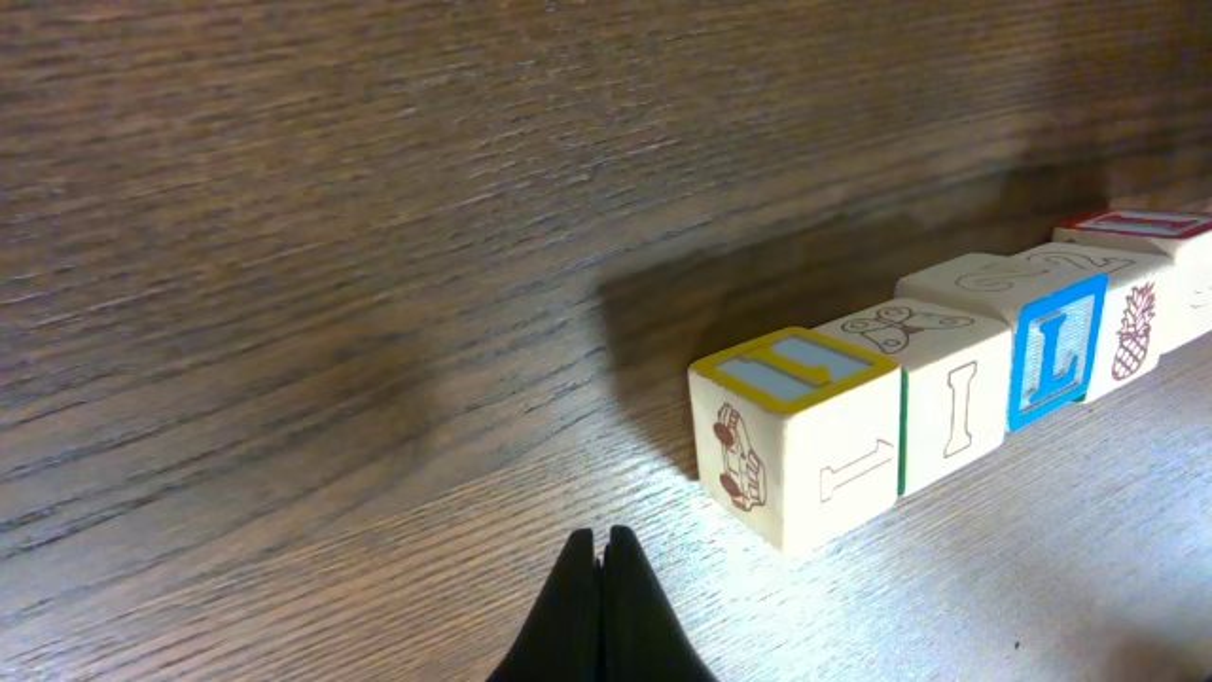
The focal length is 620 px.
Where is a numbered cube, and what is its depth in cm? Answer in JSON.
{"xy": [798, 391], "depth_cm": 11.1}
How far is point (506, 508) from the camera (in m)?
0.12
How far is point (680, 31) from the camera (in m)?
0.11
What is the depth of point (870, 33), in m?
0.13
